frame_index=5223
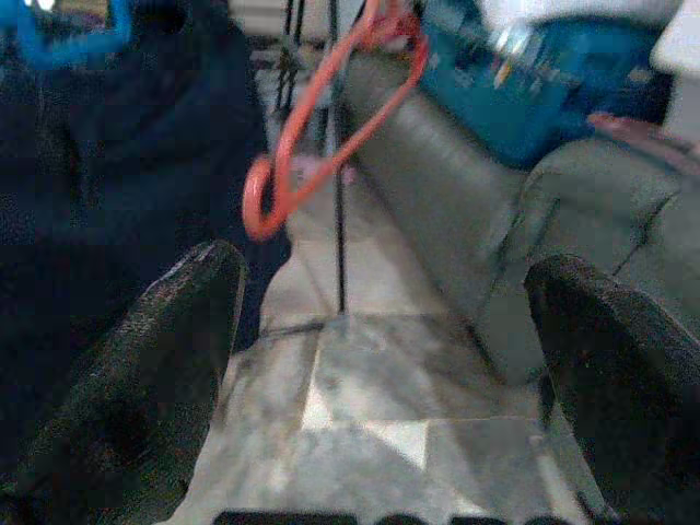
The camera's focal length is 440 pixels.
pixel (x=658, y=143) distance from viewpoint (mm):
663
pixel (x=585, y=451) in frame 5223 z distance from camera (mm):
81
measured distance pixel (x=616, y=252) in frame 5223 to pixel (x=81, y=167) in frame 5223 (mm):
689
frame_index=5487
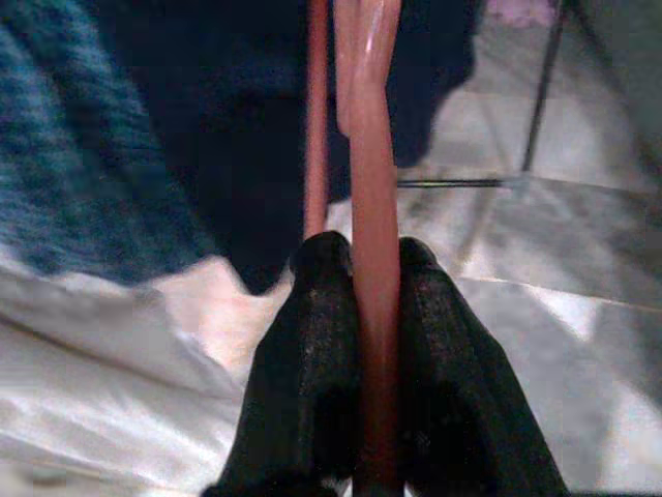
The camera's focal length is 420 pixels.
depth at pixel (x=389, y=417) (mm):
62
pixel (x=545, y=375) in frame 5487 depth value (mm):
719
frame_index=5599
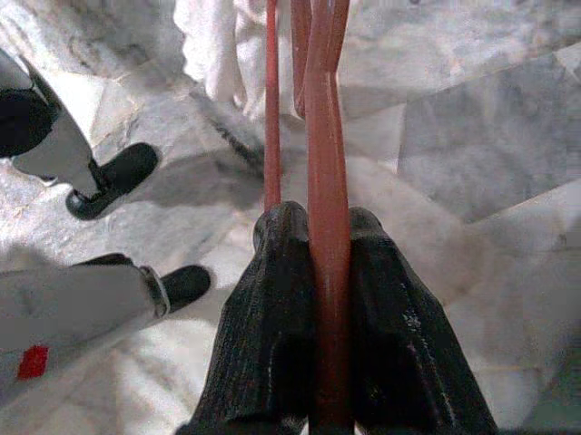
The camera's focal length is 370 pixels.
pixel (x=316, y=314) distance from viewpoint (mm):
66
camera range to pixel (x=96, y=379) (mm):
653
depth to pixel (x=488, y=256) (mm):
787
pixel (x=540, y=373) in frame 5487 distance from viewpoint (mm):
722
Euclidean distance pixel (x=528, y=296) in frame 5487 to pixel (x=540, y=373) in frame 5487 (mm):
147
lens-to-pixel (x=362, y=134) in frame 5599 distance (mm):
778
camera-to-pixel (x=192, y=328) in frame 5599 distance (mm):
678
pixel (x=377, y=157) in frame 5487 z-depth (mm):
80
